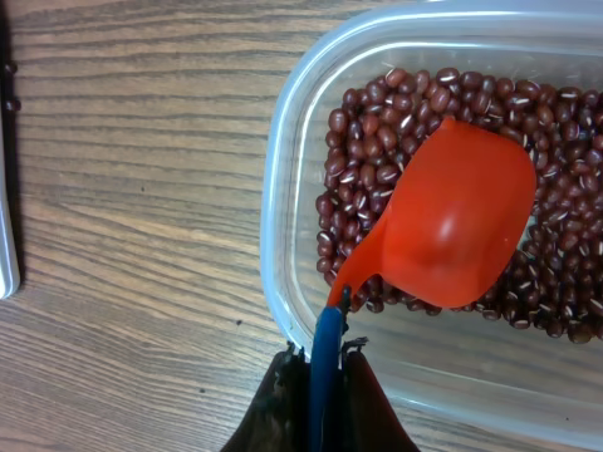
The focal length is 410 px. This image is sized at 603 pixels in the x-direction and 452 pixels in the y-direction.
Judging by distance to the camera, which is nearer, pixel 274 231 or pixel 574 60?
pixel 574 60

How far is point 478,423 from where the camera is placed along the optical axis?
0.634 ft

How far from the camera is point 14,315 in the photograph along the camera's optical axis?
0.271m

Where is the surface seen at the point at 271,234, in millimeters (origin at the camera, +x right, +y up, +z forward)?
(-14, -4, 200)

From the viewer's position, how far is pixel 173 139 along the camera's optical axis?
0.214 meters

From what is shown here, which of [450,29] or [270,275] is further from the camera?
[270,275]

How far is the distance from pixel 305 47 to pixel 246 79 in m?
0.032

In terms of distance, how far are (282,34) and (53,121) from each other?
0.139 meters

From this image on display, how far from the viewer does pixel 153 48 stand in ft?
0.683

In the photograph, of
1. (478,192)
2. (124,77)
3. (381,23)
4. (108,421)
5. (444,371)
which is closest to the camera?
(478,192)

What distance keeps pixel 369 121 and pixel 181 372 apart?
7.17 inches

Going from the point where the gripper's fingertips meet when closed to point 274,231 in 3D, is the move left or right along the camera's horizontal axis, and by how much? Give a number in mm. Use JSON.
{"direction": "left", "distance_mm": 20}

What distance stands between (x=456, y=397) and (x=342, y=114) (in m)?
0.147

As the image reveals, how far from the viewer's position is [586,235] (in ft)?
0.459

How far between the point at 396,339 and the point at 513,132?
11.2 centimetres

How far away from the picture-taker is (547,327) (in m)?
0.151

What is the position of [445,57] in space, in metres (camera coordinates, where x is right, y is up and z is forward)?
(0.061, 0.071, 0.166)

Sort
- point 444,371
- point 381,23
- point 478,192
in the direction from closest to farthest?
1. point 478,192
2. point 381,23
3. point 444,371

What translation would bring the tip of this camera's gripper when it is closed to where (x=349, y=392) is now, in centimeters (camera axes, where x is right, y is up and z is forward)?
(0.1, 0.5, -2.2)

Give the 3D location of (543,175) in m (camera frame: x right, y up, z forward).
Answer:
(0.086, 0.018, 0.137)

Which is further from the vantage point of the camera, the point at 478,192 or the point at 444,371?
the point at 444,371

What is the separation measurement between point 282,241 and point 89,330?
14.1cm

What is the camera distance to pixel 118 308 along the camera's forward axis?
0.245 m

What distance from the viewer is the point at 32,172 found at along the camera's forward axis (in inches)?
9.65

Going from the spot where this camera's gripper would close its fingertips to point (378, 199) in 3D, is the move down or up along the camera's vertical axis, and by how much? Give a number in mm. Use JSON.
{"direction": "up", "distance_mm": 44}

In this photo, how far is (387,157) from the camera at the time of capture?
141 millimetres

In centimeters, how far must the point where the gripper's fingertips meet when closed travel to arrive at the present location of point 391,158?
7.8
